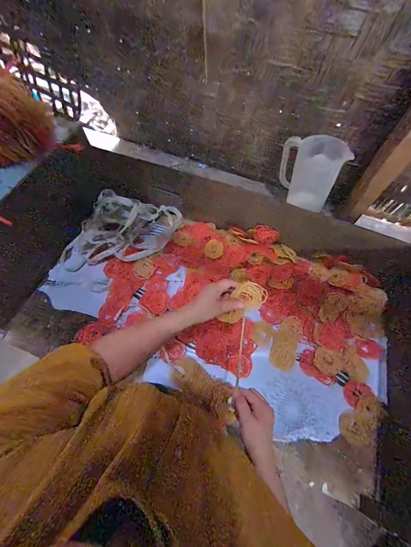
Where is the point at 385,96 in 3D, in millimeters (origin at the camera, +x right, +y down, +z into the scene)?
(350, -344, 455)

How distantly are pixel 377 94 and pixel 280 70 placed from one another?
0.643 feet

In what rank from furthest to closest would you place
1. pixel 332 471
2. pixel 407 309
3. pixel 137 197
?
1. pixel 137 197
2. pixel 407 309
3. pixel 332 471

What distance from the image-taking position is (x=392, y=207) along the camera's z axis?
670 mm

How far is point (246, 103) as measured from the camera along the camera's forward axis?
0.56m

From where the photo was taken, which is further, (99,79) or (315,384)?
(99,79)

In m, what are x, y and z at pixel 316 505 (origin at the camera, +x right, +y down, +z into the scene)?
(0.228, 0.479, 0.481)

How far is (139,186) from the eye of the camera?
2.455ft

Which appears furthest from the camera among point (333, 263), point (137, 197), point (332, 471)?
point (137, 197)

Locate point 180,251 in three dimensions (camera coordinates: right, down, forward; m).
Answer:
(-0.076, -0.067, 0.706)

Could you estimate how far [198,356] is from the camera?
0.58 metres

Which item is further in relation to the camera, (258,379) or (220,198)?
(220,198)

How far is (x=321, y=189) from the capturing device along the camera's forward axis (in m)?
0.61

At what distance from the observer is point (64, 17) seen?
21.88 inches

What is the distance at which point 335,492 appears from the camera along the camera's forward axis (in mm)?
480

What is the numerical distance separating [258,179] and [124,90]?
1.529 ft

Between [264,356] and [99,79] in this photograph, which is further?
[99,79]

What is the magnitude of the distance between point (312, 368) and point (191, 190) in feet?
2.06

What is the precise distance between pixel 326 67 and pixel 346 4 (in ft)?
0.27

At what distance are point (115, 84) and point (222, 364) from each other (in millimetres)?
832

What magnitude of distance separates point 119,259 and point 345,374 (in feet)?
2.18

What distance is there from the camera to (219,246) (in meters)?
0.71

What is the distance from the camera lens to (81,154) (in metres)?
0.64
